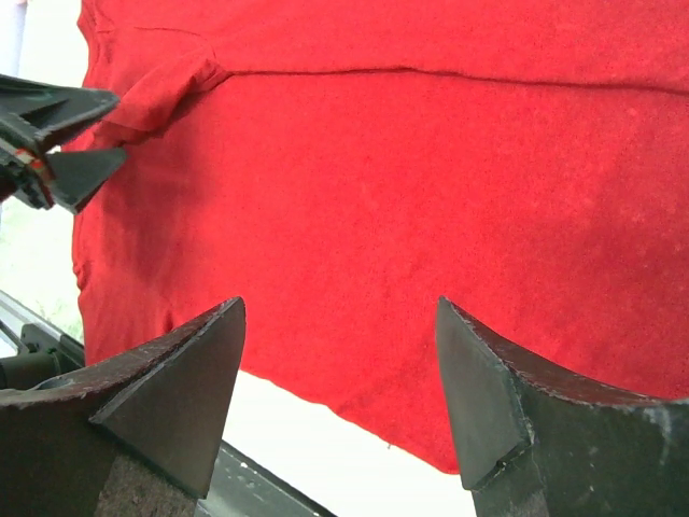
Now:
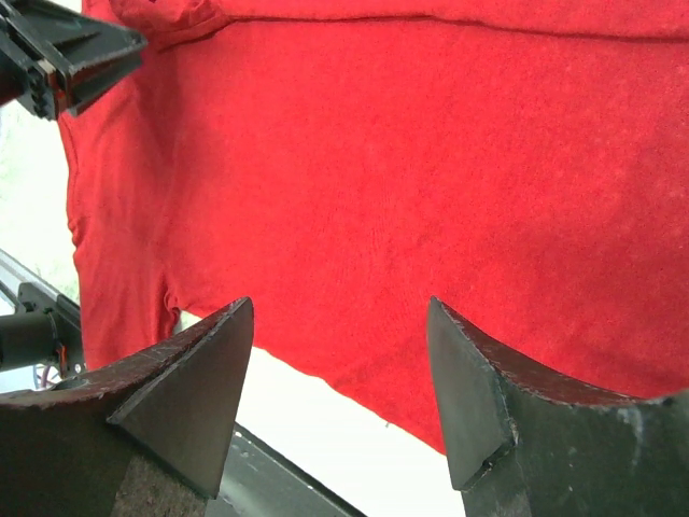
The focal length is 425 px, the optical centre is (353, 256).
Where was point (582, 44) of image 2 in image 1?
[546, 91]
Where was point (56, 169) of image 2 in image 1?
[59, 215]
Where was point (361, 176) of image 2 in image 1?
[355, 212]
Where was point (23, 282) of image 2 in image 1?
[26, 324]
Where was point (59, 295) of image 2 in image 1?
[63, 335]
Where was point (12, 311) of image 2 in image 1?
[14, 353]
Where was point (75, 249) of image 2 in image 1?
[80, 292]
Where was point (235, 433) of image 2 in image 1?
[239, 462]
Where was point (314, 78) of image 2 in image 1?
[309, 124]
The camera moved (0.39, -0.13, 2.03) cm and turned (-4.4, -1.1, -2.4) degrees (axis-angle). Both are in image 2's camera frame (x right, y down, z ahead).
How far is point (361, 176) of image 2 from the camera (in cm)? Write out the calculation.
In image 1: (355, 212)
Lens distortion: small
With the camera's turn undone = (355, 212) rotated by (4.4, 1.1, 2.4) degrees = (366, 179)
Shift in x = 366 - 361 = 5 px, too small to triangulate
Depth ≈ 28.5 cm
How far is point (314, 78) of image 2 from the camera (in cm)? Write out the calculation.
In image 1: (309, 124)
Lens distortion: small
With the camera's turn undone = (309, 124) rotated by (4.4, 1.1, 2.4) degrees = (323, 86)
Shift in x = 323 - 314 = 9 px, too small to triangulate
Depth ≈ 30.3 cm
